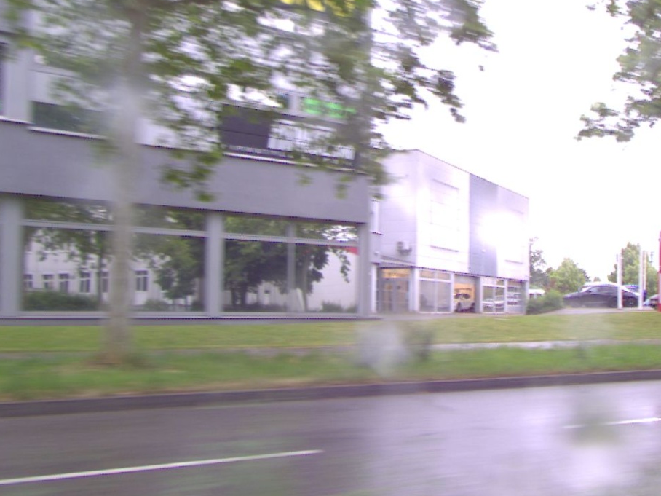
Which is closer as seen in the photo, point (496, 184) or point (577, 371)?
point (577, 371)

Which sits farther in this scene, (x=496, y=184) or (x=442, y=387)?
(x=496, y=184)

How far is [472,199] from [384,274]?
11.7m

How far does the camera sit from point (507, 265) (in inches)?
2439

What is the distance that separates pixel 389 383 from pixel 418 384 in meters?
0.47

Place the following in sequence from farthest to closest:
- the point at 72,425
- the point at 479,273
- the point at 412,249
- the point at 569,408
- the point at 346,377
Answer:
the point at 479,273 > the point at 412,249 > the point at 346,377 > the point at 72,425 > the point at 569,408

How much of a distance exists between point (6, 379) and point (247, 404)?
8.99 feet

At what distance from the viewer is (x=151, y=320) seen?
20836 mm

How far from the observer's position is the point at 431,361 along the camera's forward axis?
37.4 feet

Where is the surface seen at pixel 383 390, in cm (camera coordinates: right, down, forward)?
(78, 196, 1026)

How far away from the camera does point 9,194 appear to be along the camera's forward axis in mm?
19650

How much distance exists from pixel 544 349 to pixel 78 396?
335 inches

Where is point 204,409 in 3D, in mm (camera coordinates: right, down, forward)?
(-1512, 1942, 9263)

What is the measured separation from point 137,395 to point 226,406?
105 cm

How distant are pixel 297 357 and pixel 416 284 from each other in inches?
1395

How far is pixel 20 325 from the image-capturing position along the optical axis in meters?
17.6

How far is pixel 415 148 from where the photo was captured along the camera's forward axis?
48.1 m

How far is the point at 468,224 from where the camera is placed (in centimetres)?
5496

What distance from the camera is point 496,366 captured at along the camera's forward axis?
36.7 feet

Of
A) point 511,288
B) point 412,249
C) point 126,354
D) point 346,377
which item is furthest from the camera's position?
point 511,288

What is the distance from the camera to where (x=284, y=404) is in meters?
9.54

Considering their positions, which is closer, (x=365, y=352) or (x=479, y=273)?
(x=365, y=352)

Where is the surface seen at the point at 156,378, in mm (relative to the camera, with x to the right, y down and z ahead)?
(-2197, 1629, 9767)
